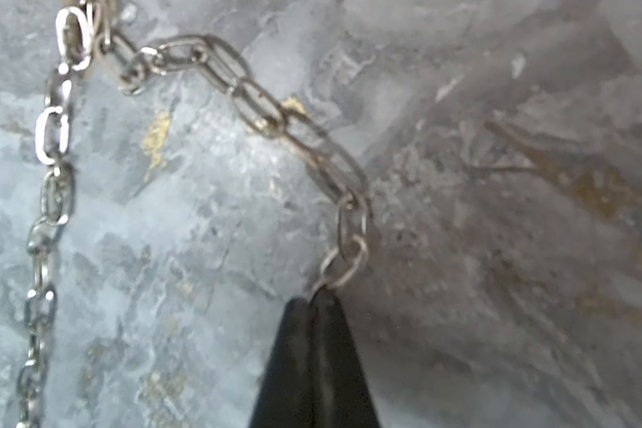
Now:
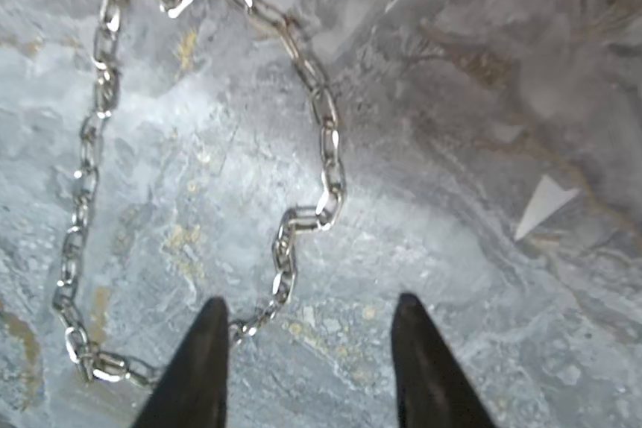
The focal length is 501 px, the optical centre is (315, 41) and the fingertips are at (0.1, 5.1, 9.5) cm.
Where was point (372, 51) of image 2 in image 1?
[417, 156]
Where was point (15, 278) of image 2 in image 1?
out of view
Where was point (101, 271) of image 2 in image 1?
[66, 416]
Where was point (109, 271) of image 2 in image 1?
[76, 416]
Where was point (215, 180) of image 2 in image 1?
[201, 319]
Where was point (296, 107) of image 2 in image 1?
[307, 230]
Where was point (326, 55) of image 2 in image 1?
[351, 157]
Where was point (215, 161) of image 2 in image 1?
[201, 293]
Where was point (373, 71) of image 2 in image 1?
[419, 186]
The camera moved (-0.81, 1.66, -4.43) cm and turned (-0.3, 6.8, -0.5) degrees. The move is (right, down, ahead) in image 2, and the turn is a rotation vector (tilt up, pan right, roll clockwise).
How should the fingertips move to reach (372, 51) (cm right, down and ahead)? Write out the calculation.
Match in image 1: (417, 156)
Lens distortion: small
With the camera's turn undone = (417, 156) rotated by (0.3, -6.8, 0.5) degrees = (355, 152)
Shift in y = 152 - 51 = 101 px
Pixels from centre = 152 - 41 = 111 px
Depth = (focal length · move down - pixels from centre · move ahead) / shift = (501 · 1.66 - 111 · (-4.43)) / 101 = (831.66 - (-491.73)) / 101 = 1323.39 / 101 = 13.1 cm
Right of the camera = (x - centre x) · depth / focal length = (372 - 315) · 13.1 / 501 = 1.5 cm
Down from the camera = (y - centre y) · depth / focal length = (51 - 41) · 13.1 / 501 = 0.3 cm
From the fingertips = (right, down, depth) - fingertips = (1.5, 0.3, 13.1) - (0.1, 5.1, 9.5) = (1.4, -4.8, 3.6) cm
Between the fingers? no
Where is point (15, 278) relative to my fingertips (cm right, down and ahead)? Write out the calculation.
Match in image 1: out of view, so can't triangulate
Depth ≈ 16.6 cm
Right of the camera ≈ -10.0 cm
Down from the camera ≈ 7.3 cm
From the fingertips = (right, down, depth) - fingertips = (-10.0, 7.3, 16.6) - (0.1, 5.1, 9.5) = (-10.1, 2.2, 7.1) cm
Between the fingers? no
